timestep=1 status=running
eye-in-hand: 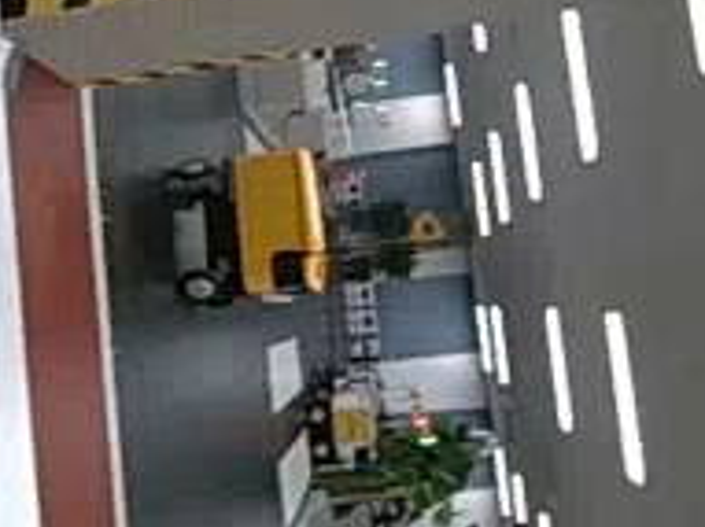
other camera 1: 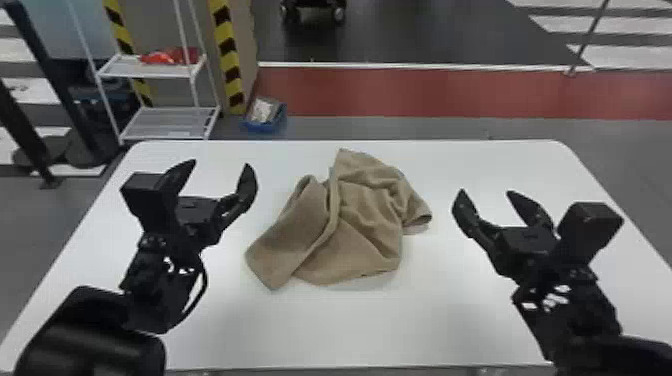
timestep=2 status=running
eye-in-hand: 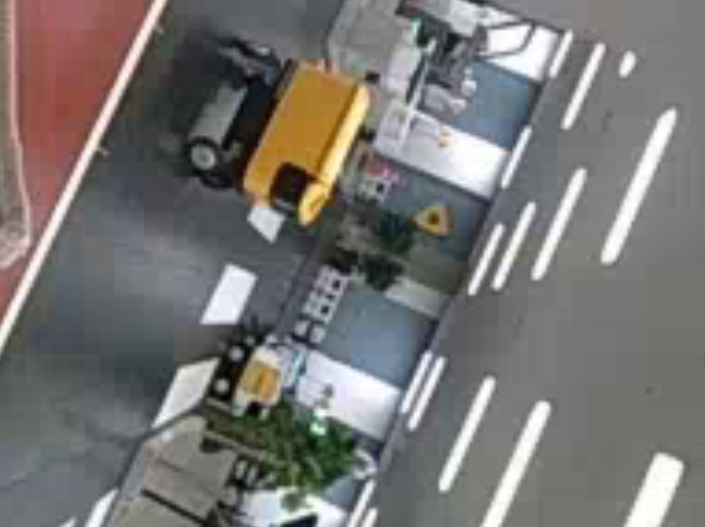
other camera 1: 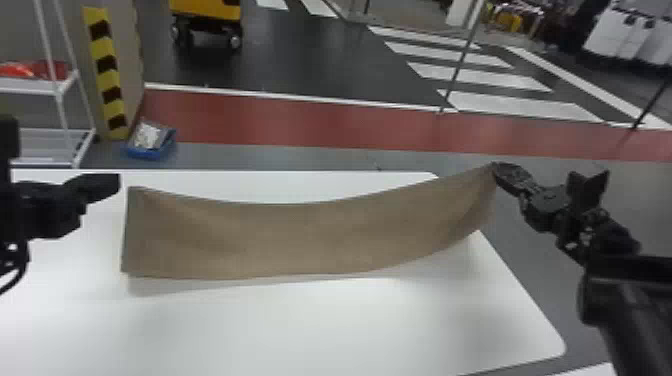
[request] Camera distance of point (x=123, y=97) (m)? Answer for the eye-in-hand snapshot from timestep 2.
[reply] Point (x=123, y=97) sits about 3.05 m away.
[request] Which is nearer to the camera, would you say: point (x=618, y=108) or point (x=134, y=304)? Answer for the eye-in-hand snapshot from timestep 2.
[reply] Closer: point (x=134, y=304)
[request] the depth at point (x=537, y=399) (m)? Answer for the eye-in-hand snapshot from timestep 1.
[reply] The camera is 9.68 m from point (x=537, y=399).
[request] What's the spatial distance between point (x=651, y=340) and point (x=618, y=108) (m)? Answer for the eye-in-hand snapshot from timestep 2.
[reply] About 4.27 m, straight-line.
